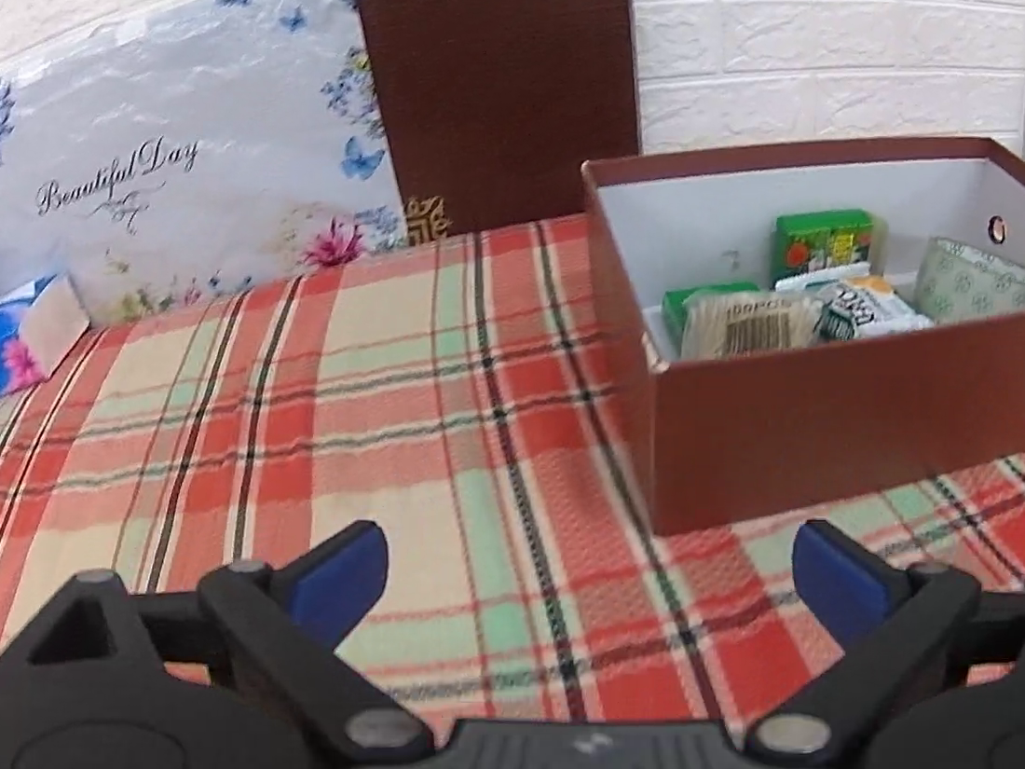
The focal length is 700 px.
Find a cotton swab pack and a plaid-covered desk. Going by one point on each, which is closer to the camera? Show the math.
Cotton swab pack: pixel (755, 322), depth: about 35.3 cm
Plaid-covered desk: pixel (326, 417), depth: about 40.1 cm
Comparison: 35.3 < 40.1
Answer: cotton swab pack
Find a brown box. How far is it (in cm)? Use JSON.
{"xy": [884, 406], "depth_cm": 27.9}
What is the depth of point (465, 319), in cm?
46.9
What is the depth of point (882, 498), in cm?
31.9
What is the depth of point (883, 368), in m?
0.26
